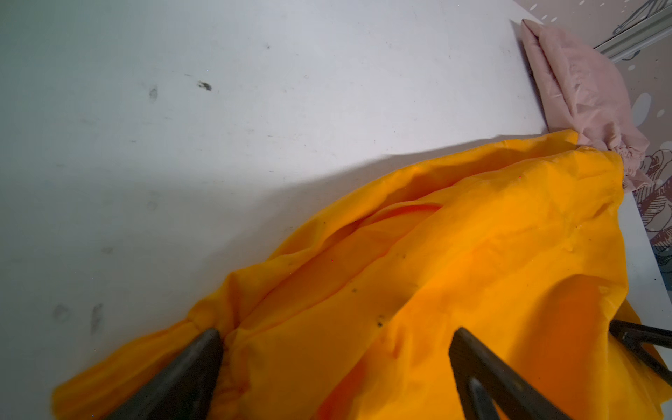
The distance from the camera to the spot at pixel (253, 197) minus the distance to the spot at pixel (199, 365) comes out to 45 millimeters.
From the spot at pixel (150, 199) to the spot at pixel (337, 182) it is 96 millimeters.
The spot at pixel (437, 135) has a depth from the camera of 213 millimeters.
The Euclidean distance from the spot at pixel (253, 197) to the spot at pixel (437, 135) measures 171 millimeters.
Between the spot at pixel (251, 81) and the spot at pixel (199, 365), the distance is 133 millimeters.
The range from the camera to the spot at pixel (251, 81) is 139 millimeters.
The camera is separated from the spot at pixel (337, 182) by 152 millimeters.
